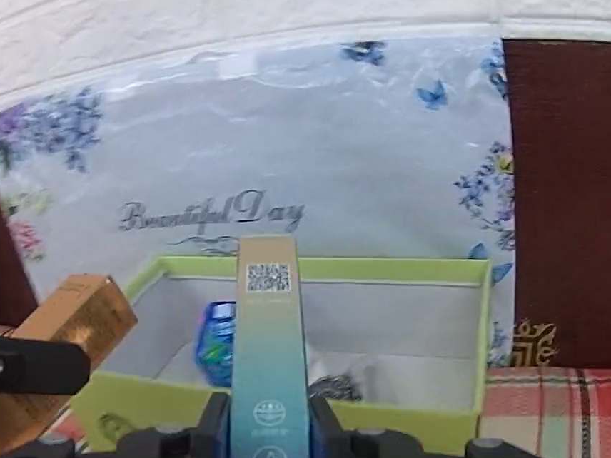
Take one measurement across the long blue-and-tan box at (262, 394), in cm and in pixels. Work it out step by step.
Real size: about 1.9 cm
Endpoints: (232, 394), (308, 394)
Size in pixels = 308 - 232 = 76 px
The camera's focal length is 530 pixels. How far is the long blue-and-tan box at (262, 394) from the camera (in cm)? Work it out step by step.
Distance from the camera = focal length * real size / size in pixels = 530 * 1.9 / 76 = 13.2 cm
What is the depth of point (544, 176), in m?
0.318
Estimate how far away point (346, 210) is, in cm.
38.4
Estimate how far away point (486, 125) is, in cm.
31.9
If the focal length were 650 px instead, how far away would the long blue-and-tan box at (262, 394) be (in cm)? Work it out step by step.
Distance from the camera = focal length * real size / size in pixels = 650 * 1.9 / 76 = 16.2 cm
